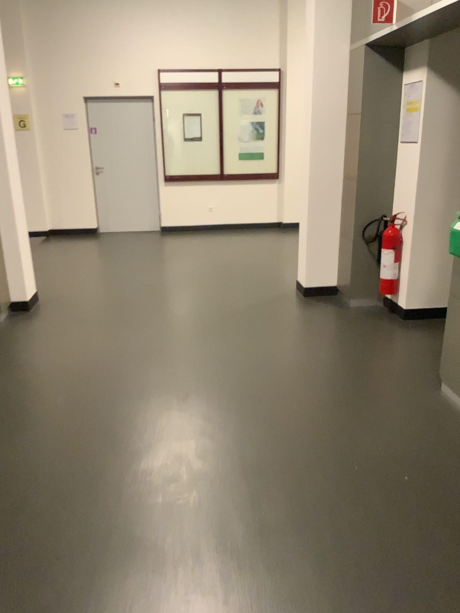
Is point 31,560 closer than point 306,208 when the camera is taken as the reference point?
Yes

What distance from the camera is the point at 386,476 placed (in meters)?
2.25

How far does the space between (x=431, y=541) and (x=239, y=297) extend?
3.08 meters

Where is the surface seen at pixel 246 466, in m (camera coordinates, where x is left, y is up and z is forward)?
(-0.08, -0.76, 2.34)

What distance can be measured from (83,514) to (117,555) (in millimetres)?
273

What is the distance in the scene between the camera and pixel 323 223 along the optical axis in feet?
14.9

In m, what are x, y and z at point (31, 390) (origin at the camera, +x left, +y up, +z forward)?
(1.20, -0.55, 3.10)

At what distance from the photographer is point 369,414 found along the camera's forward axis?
2762 millimetres

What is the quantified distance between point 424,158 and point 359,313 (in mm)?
1315

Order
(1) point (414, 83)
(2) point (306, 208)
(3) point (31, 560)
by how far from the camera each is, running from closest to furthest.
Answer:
1. (3) point (31, 560)
2. (1) point (414, 83)
3. (2) point (306, 208)

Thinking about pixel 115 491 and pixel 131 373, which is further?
pixel 131 373

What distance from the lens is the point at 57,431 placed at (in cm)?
265

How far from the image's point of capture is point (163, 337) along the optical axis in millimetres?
3867

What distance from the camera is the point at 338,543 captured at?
6.19ft

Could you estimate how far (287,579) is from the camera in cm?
174

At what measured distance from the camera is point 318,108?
4.30m

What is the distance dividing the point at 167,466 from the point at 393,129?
311cm

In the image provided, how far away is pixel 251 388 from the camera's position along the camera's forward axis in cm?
308

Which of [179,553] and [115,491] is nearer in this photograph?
[179,553]

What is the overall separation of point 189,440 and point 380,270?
2370 mm

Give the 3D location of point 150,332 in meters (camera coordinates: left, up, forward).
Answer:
(0.60, -0.26, 3.96)

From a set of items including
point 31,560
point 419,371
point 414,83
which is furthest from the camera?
point 414,83

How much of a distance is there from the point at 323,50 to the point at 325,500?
356cm
